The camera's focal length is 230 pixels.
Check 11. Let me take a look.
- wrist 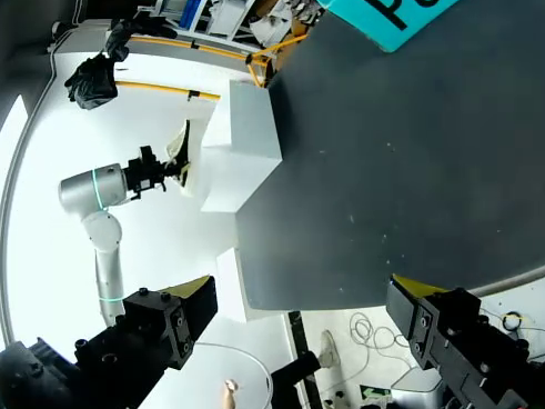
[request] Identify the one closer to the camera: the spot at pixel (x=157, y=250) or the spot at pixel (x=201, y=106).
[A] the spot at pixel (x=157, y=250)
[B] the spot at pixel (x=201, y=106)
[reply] [A]
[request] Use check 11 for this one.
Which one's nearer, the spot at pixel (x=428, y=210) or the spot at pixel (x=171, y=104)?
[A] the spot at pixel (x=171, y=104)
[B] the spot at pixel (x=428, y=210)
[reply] [B]
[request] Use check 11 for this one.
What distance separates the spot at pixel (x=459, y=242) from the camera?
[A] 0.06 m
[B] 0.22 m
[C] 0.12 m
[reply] [B]
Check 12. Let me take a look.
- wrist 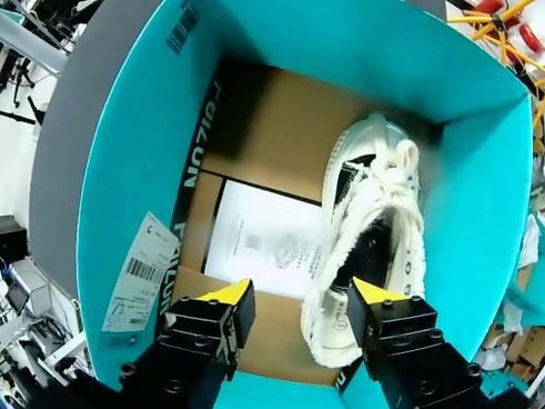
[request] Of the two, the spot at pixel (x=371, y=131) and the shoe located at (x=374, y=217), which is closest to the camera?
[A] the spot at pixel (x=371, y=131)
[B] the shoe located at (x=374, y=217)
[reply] [B]
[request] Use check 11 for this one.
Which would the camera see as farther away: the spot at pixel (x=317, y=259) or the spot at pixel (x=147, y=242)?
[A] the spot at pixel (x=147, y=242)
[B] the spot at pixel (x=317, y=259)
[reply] [A]
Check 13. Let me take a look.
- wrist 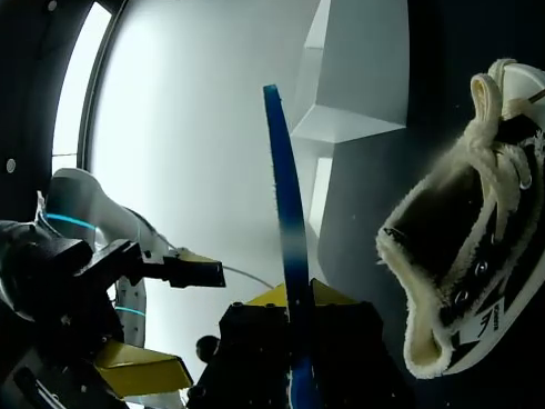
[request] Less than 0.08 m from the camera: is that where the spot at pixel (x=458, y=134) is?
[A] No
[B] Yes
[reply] [A]
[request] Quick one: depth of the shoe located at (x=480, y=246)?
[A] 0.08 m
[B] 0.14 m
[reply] [A]
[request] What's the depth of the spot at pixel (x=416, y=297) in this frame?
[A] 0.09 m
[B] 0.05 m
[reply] [A]
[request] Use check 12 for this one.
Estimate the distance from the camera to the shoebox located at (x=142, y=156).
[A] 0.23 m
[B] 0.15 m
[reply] [B]
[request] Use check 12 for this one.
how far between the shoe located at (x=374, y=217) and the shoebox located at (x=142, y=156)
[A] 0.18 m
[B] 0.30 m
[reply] [A]
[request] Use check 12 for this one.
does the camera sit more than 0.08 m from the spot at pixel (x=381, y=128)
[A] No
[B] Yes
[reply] [B]
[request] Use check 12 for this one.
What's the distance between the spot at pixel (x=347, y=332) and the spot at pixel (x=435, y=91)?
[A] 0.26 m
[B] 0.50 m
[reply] [A]
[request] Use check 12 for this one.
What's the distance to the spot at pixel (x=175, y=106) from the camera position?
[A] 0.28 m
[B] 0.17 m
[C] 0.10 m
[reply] [B]
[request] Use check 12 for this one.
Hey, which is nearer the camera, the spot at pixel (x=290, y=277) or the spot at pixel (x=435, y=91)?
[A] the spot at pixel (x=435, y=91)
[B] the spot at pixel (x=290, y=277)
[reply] [A]
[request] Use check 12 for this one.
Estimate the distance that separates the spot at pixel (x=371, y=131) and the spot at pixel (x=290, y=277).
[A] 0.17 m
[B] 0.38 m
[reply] [A]
